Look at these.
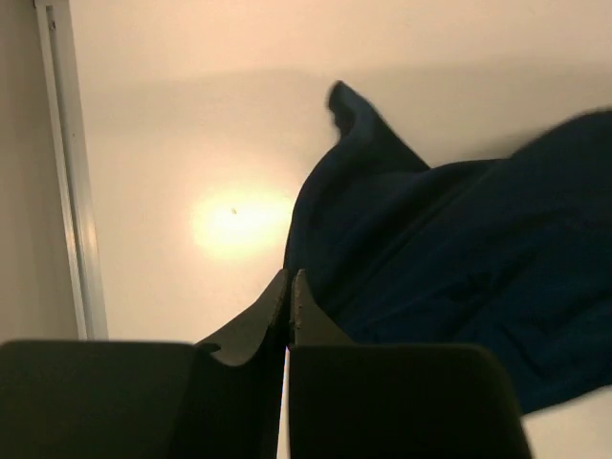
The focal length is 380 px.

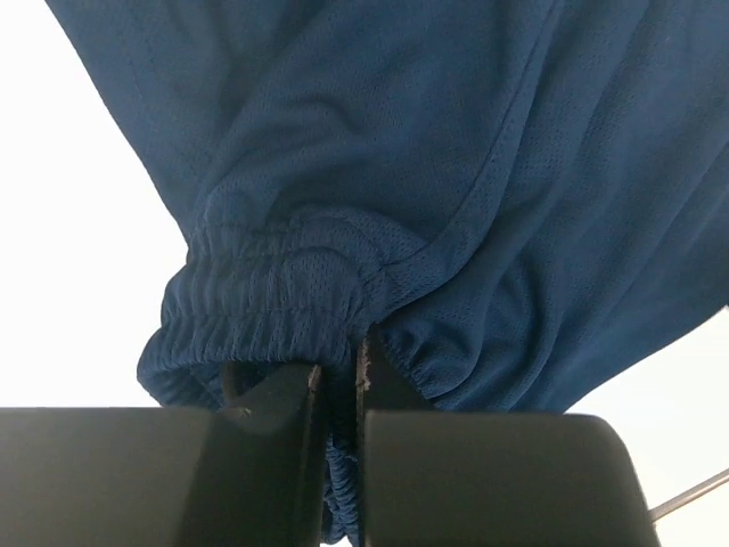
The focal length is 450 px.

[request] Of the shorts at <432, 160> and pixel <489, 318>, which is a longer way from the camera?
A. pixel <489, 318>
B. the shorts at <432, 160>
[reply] A
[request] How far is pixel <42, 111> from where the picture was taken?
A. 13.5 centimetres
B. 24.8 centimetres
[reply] A
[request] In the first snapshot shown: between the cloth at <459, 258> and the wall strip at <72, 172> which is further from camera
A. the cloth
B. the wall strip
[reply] B
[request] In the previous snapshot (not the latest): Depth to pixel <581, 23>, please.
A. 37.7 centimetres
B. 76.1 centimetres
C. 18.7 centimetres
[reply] A
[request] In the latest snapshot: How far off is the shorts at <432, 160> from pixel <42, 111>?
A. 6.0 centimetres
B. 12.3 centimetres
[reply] B
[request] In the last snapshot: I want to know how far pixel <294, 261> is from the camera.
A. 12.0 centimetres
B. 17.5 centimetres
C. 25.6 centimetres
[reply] A
